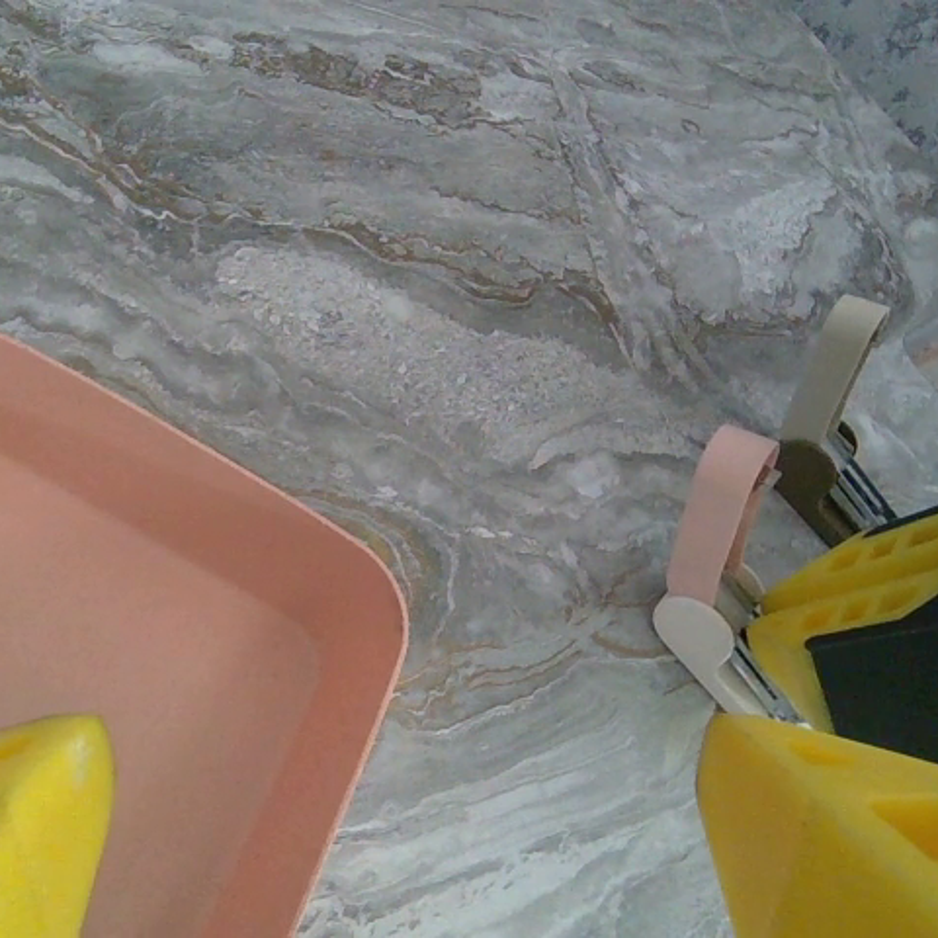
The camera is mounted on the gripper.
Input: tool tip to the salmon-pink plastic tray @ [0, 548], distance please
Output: That's about 137 mm.
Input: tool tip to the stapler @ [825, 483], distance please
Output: That's about 264 mm.
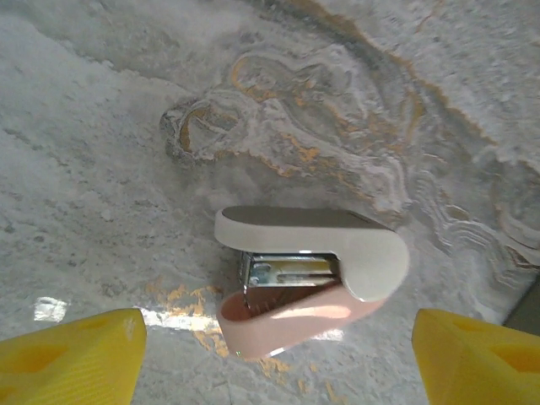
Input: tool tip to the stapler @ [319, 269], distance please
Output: That's about 25 mm.
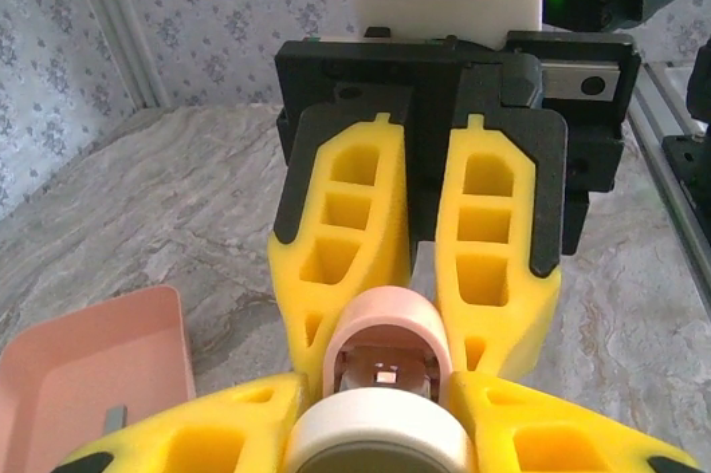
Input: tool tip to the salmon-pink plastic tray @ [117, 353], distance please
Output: That's about 398 mm.
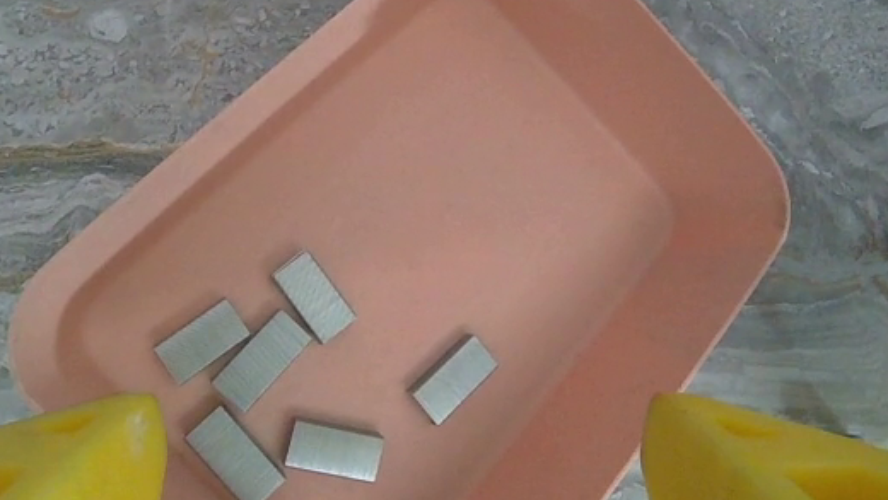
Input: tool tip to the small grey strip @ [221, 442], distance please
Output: That's about 105 mm.
